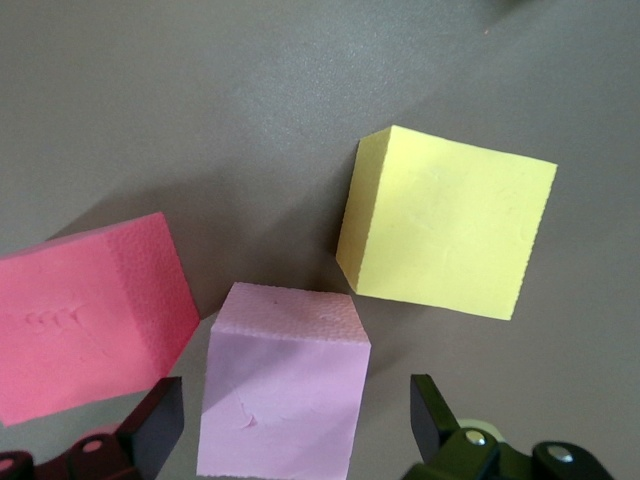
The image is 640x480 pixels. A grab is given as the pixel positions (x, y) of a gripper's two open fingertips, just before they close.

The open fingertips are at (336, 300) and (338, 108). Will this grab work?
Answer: No

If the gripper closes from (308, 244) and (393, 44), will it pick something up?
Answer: No

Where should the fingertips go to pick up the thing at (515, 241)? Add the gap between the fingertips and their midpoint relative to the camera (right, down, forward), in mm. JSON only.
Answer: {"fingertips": [[412, 307], [442, 121]], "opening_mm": 82, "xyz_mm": [45, -10, 167]}

